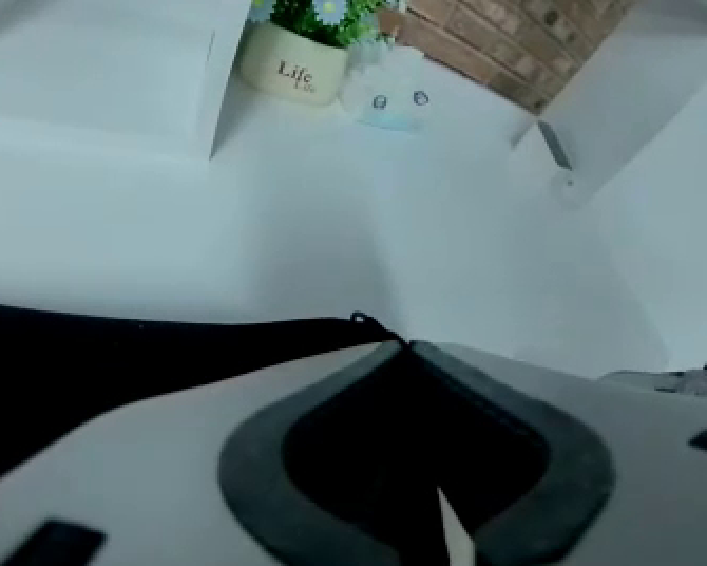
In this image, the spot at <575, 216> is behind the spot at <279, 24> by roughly 31.0 centimetres.
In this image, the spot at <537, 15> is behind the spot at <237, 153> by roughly 15.5 centimetres.
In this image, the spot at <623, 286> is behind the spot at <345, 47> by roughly 20.3 centimetres.
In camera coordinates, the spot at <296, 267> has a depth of 24.0 centimetres.
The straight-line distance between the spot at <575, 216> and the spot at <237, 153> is 65.2 centimetres.
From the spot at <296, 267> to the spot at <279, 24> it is 25.2 centimetres.
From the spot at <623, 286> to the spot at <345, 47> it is 65.0 centimetres.
